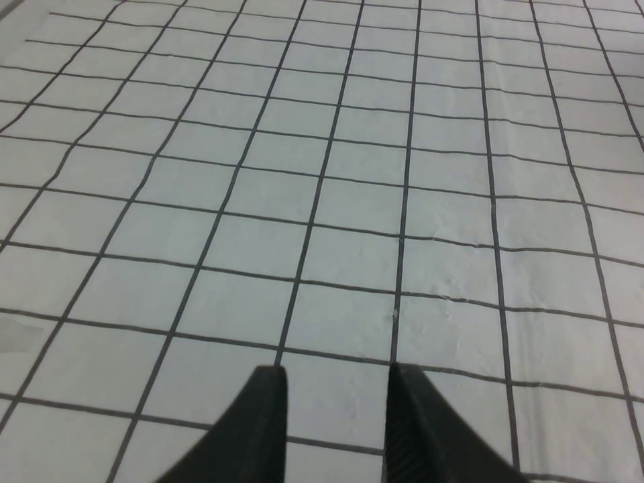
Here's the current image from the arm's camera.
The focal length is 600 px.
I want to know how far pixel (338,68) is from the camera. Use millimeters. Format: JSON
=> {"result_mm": 439}
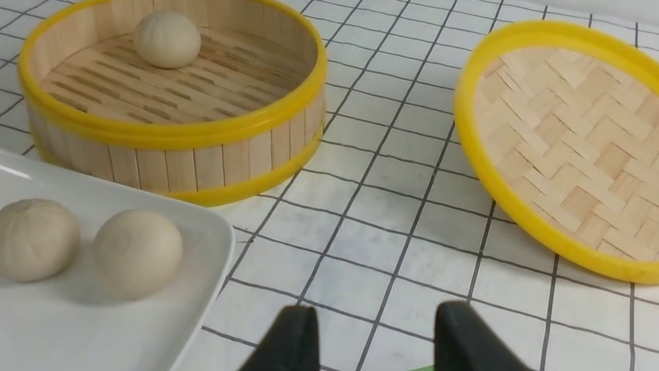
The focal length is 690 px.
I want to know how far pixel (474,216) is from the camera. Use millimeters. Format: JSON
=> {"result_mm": 483}
